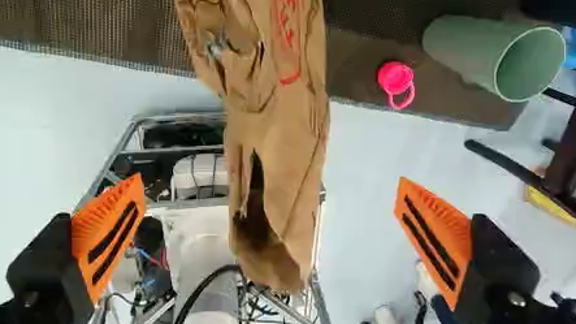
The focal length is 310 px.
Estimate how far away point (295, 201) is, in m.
0.235
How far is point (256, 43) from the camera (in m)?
0.150
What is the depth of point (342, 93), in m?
0.532
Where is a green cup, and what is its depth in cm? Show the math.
Pixel: (454, 38)
Endpoints: (488, 90), (496, 21)
Size in the image = sqrt((496 - 488)^2 + (90 - 21)^2) = 69 px
True size: about 8.9 cm
Distance = focal length * true size / size in the image = 310 * 8.9 / 69 = 40.0 cm
